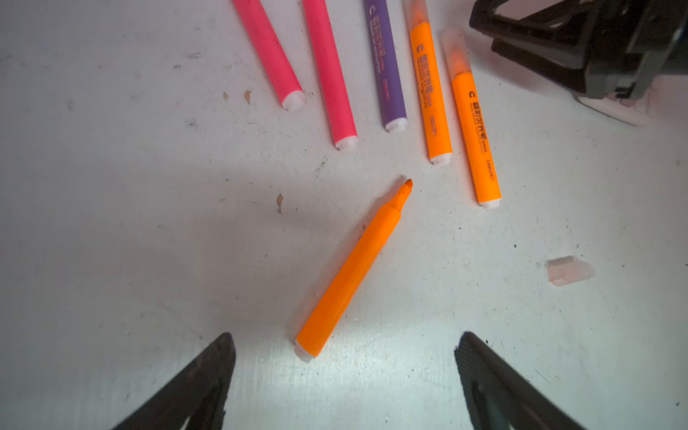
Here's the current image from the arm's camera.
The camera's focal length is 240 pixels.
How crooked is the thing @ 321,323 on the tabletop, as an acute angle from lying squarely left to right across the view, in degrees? 53°
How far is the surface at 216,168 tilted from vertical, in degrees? 90°
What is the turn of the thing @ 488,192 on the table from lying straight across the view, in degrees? 84°
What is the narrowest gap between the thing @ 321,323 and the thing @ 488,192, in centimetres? 5.6 cm
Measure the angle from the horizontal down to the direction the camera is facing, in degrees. 72°
